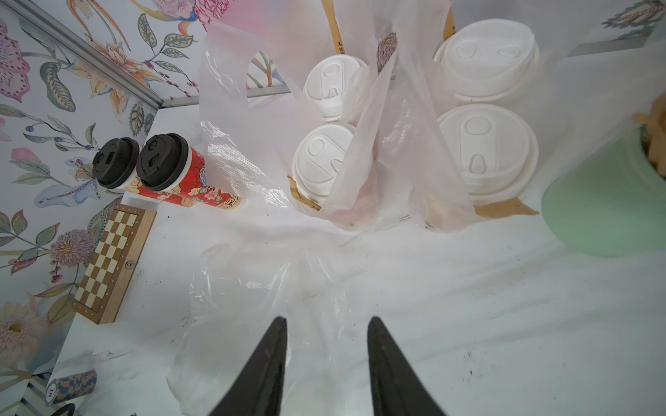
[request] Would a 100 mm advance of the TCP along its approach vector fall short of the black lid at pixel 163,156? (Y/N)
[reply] Y
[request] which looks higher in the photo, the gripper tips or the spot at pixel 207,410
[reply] the gripper tips
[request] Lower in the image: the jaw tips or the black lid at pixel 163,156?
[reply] the jaw tips
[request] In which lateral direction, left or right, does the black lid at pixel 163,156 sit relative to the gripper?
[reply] left
